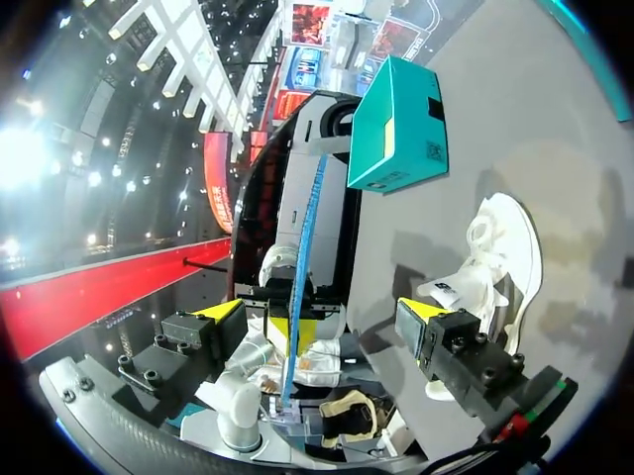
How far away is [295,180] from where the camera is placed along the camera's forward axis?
2.65 metres

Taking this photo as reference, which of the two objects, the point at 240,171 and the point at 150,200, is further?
the point at 240,171

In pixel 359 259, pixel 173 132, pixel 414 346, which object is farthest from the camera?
pixel 173 132

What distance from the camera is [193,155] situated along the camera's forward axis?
4.69 m

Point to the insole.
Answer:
[522,240]

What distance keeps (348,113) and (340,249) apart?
1.98 m

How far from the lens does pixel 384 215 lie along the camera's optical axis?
2.360 ft

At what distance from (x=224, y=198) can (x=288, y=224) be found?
10.803ft

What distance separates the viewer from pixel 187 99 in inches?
160.96

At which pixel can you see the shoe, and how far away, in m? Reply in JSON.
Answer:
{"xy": [495, 257], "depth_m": 0.185}

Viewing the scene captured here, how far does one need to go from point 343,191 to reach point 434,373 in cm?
275.3

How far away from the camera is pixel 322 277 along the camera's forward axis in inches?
105.78

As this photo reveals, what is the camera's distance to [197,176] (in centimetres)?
480.7

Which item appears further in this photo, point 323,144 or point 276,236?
point 276,236

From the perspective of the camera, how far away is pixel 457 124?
34.1 cm

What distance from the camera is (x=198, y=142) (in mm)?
4712

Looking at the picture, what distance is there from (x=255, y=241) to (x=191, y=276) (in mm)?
3781

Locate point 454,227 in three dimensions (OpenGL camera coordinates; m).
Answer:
(0.263, 0.001, -0.358)

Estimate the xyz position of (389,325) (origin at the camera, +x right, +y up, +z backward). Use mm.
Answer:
(205, -293, -560)
